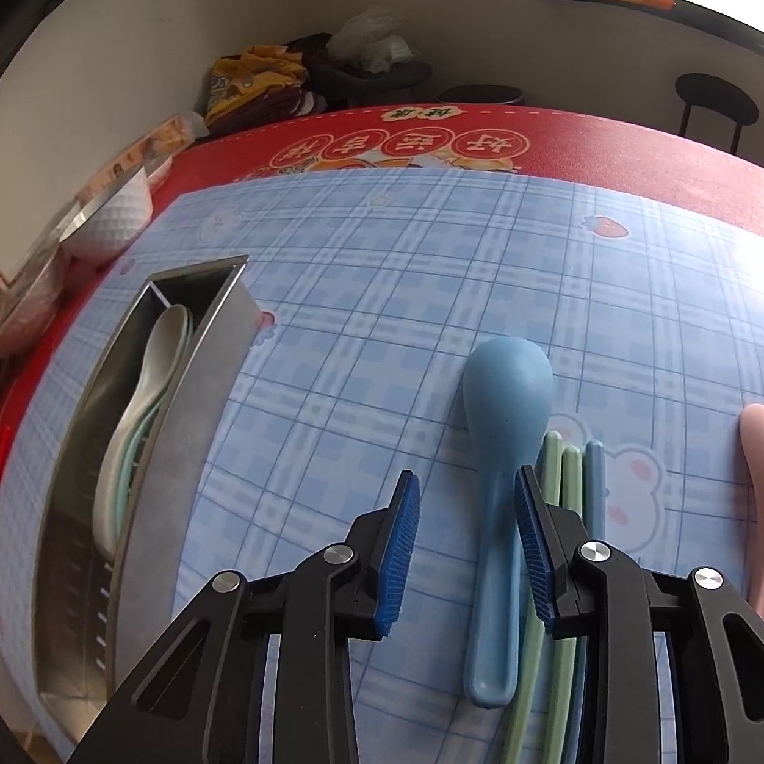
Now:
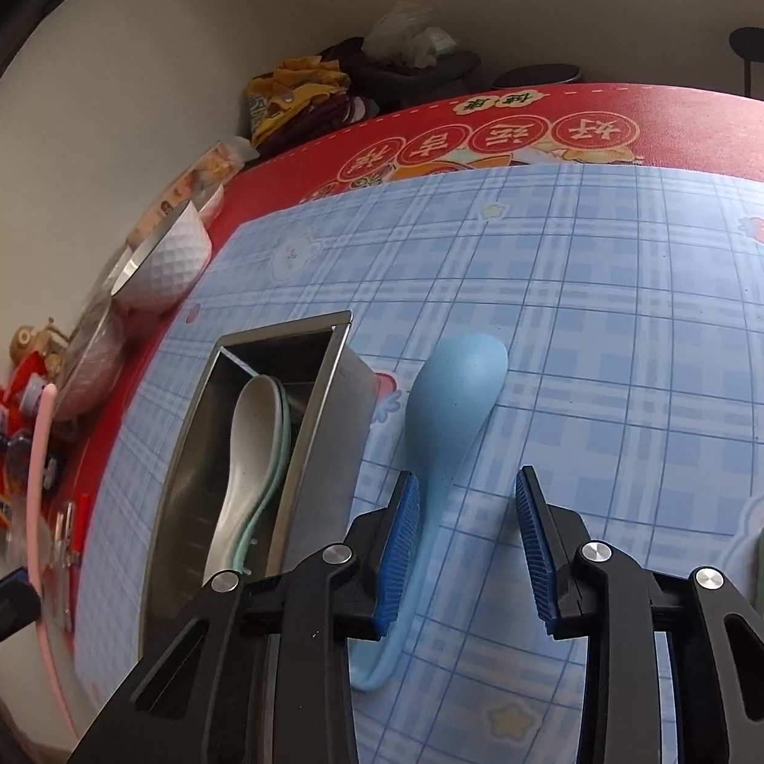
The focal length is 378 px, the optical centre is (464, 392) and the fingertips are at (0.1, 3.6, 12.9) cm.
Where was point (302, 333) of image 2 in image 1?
[211, 271]
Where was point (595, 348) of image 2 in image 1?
[424, 299]
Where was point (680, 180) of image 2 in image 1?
[543, 186]
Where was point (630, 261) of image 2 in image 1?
[472, 241]
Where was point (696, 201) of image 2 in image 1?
[550, 202]
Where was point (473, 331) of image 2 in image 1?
[339, 285]
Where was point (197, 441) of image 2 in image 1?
[115, 361]
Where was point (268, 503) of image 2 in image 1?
[163, 400]
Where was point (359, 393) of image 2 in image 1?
[244, 319]
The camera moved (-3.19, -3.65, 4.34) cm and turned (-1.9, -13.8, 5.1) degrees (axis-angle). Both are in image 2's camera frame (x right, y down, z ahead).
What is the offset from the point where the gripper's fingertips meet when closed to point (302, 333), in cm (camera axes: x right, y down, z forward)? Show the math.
Match in image 1: (211, 271)
Lens distortion: too large to triangulate
Estimated depth ~ 14.4 cm
Right of the camera ~ -6.7 cm
Down from the camera ~ -2.4 cm
Offset = (right, down, depth) - fingertips = (-6.7, -2.4, 14.4) - (0.1, 3.6, 12.9) = (-6.8, -6.0, 1.5) cm
Between the fingers? no
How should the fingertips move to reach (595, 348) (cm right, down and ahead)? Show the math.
Match in image 1: (424, 299)
Lens distortion: too large to triangulate
Estimated depth ~ 14.4 cm
Right of the camera ~ 5.2 cm
Down from the camera ~ -1.8 cm
Offset = (right, down, depth) - fingertips = (5.2, -1.8, 14.4) - (0.1, 3.6, 12.9) = (5.1, -5.4, 1.5) cm
Between the fingers? no
